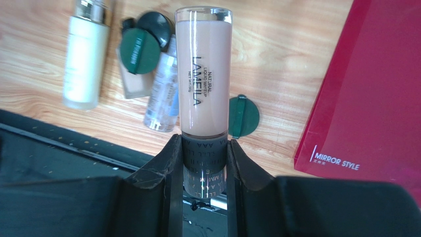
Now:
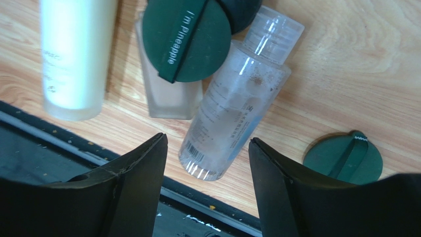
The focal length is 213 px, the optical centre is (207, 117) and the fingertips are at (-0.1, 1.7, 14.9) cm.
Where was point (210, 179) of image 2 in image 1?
[161, 130]
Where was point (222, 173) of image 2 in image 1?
[168, 125]
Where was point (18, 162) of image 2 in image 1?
[30, 165]
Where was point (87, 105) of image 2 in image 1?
[88, 100]
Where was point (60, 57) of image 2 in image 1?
[76, 69]
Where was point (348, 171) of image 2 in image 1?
[239, 116]
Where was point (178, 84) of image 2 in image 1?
[138, 76]
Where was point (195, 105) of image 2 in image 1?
[148, 89]
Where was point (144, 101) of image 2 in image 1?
[123, 98]
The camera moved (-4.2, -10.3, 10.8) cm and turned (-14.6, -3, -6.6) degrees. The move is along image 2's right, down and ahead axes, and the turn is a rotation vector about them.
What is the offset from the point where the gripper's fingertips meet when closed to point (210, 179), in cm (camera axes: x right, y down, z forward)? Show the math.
Match in image 1: (161, 130)
Lens distortion: small
Corrected for the turn = (161, 130) rotated by (14.6, 3, 6.6) degrees = (174, 71)
Parallax in y = 71 - 179 = -108 px
Pixels from centre = 71 - 117 = -46 px
Depth = (focal length · move down - pixels from centre · move ahead) / parallax = (213 · (-10.3) - (-46) · 10.8) / (-108) = (-2193.9 - (-496.8)) / (-108) = -1697.1 / (-108) = 15.7 cm
Right of the camera = (x - centre x) · depth / focal length = (210 - 207) · 15.7 / 213 = 0.2 cm
Down from the camera = (y - centre y) · depth / focal length = (179 - 117) · 15.7 / 213 = 4.6 cm
From the fingertips = (right, down, depth) - fingertips = (0.2, 4.6, 15.7) - (-0.1, 1.7, 14.9) = (0.3, 2.9, 0.8) cm
Would the fingertips close on that exact spot? no
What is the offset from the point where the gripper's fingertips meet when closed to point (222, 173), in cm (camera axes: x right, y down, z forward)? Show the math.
Match in image 1: (168, 125)
Lens distortion: small
Corrected for the turn = (168, 125) rotated by (14.6, 3, 6.6) degrees = (181, 66)
Parallax in y = 66 - 173 = -107 px
Pixels from centre = 66 - 117 = -51 px
Depth = (focal length · move down - pixels from centre · move ahead) / parallax = (213 · (-10.3) - (-51) · 10.8) / (-107) = (-2193.9 - (-550.8)) / (-107) = -1643.1 / (-107) = 15.4 cm
Right of the camera = (x - centre x) · depth / focal length = (222 - 207) · 15.4 / 213 = 1.1 cm
Down from the camera = (y - centre y) · depth / focal length = (173 - 117) · 15.4 / 213 = 4.0 cm
From the fingertips = (right, down, depth) - fingertips = (1.1, 4.0, 15.4) - (-0.1, 1.7, 14.9) = (1.2, 2.3, 0.5) cm
Would the fingertips close on that exact spot? maybe
